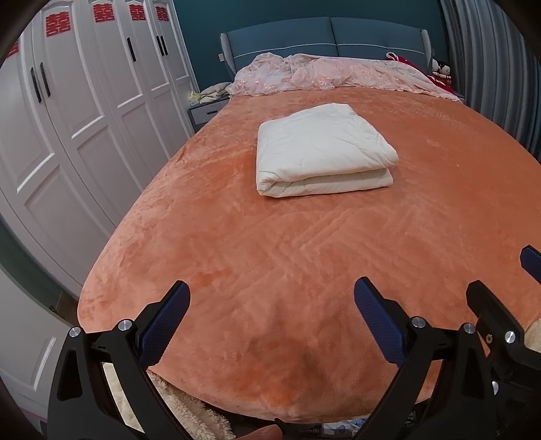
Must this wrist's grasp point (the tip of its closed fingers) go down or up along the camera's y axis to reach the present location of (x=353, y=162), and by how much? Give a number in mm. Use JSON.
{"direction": "up", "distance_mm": 129}

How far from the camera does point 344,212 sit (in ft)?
1.08

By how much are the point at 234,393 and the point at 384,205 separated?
354mm

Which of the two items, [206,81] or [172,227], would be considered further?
[206,81]

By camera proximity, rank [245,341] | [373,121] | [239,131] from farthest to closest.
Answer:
[239,131], [373,121], [245,341]

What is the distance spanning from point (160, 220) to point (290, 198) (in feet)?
0.92

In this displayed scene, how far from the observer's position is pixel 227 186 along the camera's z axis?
0.45 meters

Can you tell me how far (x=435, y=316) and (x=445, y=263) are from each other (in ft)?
0.28

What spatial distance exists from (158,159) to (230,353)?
1488mm

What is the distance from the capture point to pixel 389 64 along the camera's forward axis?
3.371 ft

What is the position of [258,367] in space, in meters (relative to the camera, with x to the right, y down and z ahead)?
(-0.014, 0.161, 0.186)

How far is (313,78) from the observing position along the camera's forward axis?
112.2 cm

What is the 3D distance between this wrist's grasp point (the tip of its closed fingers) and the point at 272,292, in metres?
0.14

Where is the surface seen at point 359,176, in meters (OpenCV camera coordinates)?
(0.159, -0.078, 0.343)

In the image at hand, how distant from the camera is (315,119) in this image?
404 millimetres

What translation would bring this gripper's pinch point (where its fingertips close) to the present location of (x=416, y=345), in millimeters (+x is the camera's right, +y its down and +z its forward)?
(53, 11, -79)

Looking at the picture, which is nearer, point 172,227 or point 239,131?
point 172,227

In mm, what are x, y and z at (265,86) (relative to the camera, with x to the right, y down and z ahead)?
(-40, -906, 1202)

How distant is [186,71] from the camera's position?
1.57 meters

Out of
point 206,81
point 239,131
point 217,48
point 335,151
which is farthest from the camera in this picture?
point 206,81

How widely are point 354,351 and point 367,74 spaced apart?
5.126 feet

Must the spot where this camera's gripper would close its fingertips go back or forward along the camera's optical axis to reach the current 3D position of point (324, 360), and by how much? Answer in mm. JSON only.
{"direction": "forward", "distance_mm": 48}

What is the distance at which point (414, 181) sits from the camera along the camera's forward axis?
0.35m

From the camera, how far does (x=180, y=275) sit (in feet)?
0.98

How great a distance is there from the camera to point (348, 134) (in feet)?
1.10

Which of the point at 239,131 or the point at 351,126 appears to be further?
the point at 239,131

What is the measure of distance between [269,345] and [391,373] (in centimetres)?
14.4
